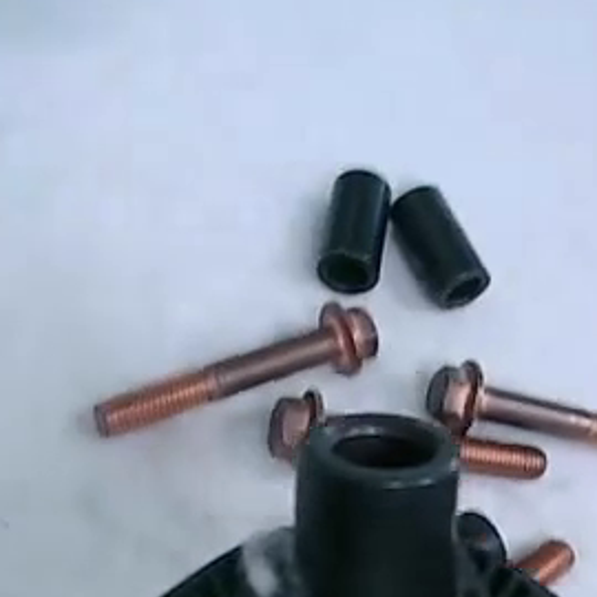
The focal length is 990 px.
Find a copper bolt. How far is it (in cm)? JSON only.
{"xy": [343, 341], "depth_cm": 25.9}
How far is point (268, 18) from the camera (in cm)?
34.2
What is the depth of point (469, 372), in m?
0.26
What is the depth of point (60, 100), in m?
0.29
